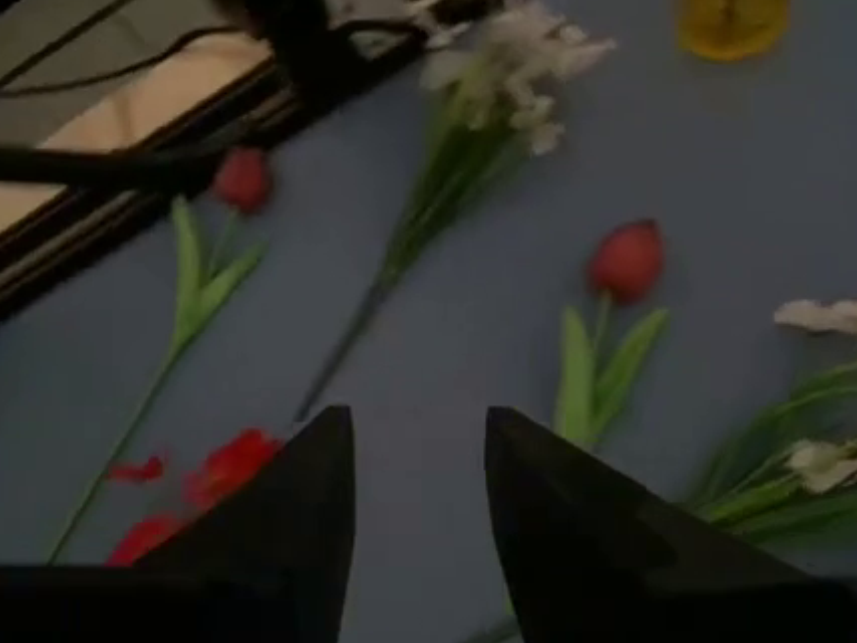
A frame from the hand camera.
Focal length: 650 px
**In a 180-degree rotated copy of this photo, is the gripper to the right of the red tulip at [627, 264]? Format: JSON**
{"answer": "yes"}

**If the aim is to nudge the red tulip at [627, 264] so it ends up nearer the green stem at [177, 350], should the gripper contact the red tulip at [627, 264] on its right or left side from the camera's perspective? Format: JSON**
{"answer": "right"}

**If the green stem at [177, 350] were shoved to the left across the picture, would it head toward the edge or the middle? Format: JSON**
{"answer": "the edge"}

